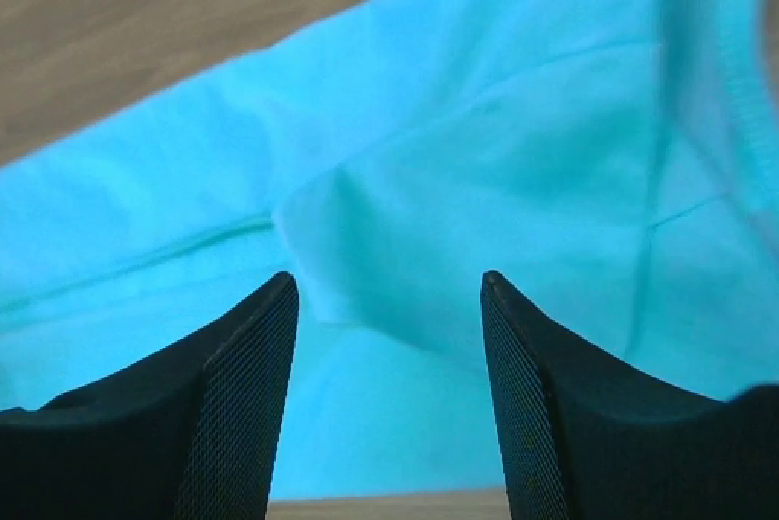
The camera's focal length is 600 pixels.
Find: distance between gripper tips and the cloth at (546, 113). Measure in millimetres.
120 mm

